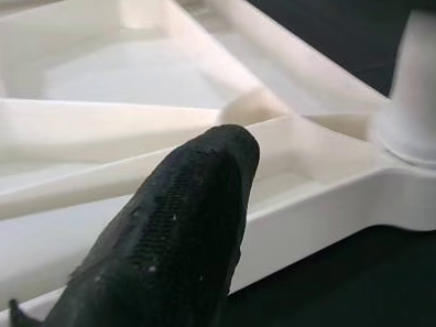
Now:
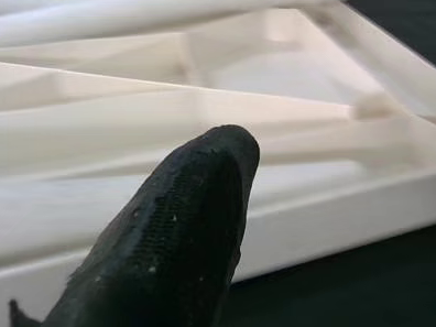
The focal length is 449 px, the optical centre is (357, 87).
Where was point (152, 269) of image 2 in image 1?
on the gripper
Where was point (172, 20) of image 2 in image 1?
out of view
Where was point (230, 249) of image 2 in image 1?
on the gripper
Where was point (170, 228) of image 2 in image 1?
on the gripper
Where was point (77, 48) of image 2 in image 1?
out of view
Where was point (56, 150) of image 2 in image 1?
out of view
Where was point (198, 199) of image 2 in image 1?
on the gripper
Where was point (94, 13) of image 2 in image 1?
out of view
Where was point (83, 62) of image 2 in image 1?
out of view
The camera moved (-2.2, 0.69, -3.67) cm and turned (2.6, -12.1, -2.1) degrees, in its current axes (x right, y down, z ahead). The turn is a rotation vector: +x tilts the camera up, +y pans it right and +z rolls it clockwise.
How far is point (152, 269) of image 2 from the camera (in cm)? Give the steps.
In image 1: it moves with the camera, so can't triangulate
Depth by eye: about 5.8 cm
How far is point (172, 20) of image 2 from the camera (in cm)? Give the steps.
In image 1: out of view, so can't triangulate
Depth by eye: about 37.1 cm
